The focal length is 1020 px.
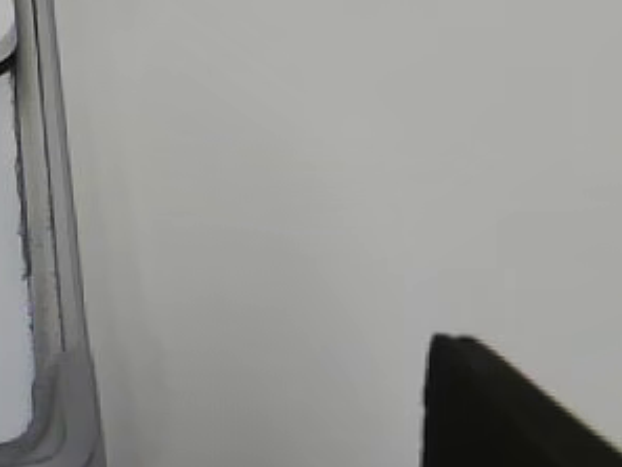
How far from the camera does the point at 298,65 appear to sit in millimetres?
439

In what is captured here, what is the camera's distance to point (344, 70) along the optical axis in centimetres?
43.9

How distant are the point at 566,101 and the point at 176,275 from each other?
0.582ft

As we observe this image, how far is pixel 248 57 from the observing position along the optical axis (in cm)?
44.0

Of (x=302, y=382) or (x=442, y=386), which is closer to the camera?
(x=442, y=386)

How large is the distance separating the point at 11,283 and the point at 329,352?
117 mm

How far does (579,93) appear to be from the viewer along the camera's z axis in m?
0.44

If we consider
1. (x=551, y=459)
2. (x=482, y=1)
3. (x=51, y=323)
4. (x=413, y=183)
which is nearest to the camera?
(x=551, y=459)

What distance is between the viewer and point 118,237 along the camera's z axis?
386 mm

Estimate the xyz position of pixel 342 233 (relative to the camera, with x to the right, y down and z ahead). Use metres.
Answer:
(0.012, 0.000, 0.395)

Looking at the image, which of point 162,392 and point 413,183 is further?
point 413,183

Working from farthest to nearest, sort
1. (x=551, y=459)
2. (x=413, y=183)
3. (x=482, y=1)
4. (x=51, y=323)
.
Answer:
(x=482, y=1)
(x=413, y=183)
(x=51, y=323)
(x=551, y=459)

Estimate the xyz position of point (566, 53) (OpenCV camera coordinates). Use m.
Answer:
(0.107, -0.076, 0.451)

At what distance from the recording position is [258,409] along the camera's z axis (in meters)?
0.35

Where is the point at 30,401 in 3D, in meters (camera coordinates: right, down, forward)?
(-0.094, 0.057, 0.339)

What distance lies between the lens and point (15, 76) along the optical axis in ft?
1.36

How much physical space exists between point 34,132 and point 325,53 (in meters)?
0.13

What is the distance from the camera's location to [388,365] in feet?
1.20

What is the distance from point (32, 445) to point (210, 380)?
6.6 centimetres

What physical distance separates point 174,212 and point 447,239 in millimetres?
103

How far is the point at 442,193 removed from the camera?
0.41m

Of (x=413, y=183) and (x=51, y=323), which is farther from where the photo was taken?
(x=413, y=183)
